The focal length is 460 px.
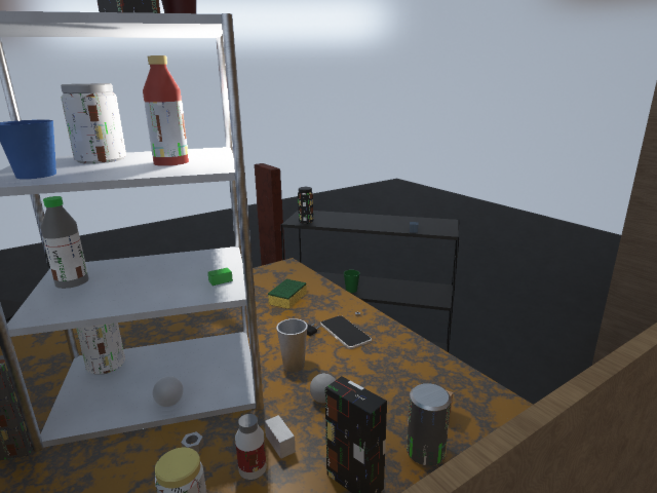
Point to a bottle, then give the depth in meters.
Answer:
[63,245], 0.839 meters

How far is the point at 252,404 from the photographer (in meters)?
0.895

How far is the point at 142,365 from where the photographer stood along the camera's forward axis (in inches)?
40.05

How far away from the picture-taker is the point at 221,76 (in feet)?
3.028

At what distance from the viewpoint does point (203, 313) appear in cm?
125.7

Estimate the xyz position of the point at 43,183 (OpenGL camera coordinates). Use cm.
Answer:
(-42.2, 9.4, -67.9)

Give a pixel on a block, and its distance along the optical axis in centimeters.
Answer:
[220, 276], 86.8 centimeters

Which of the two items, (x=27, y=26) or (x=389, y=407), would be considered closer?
(x=27, y=26)

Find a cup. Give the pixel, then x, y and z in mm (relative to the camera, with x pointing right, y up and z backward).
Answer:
(29, 147), at (-450, 149, -688)

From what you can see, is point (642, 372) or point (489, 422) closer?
point (642, 372)

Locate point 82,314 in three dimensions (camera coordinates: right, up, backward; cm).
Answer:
(-41.4, -11.5, -77.0)

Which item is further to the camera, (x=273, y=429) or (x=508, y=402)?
(x=508, y=402)

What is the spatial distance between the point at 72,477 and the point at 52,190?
18.43 inches

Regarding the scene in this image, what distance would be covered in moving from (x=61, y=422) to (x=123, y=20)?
0.711 m

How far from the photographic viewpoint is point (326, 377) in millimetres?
898

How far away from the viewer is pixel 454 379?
3.199 feet

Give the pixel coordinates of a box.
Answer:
(355, 437)

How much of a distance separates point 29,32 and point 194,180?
36.3 centimetres

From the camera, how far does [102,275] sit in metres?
0.918

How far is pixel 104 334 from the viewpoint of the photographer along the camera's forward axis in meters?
0.957

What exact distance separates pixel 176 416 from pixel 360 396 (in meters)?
0.402
